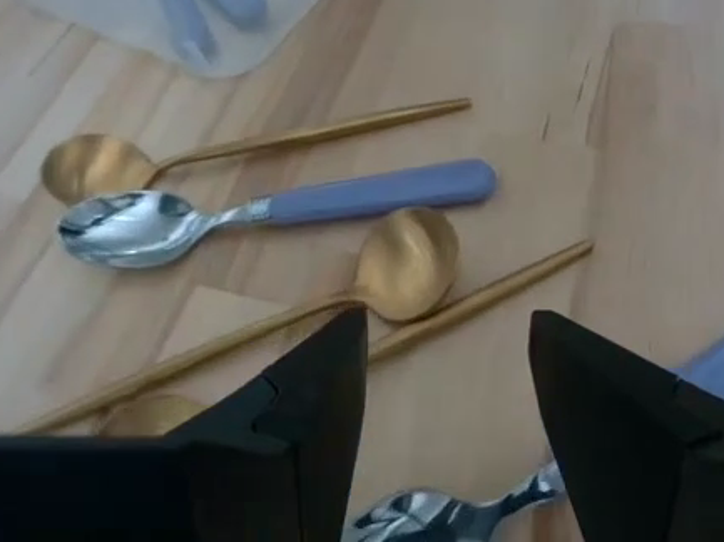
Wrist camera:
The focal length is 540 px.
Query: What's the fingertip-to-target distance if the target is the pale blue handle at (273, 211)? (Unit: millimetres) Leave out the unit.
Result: 120
